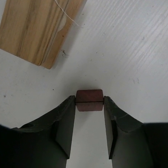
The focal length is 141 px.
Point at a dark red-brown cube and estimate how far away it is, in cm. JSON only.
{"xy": [89, 96], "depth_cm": 14.7}
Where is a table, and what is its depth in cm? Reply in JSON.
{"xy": [151, 60], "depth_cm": 15.2}
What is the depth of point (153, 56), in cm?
15.1
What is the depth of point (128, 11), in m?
0.134
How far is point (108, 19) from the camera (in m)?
0.135
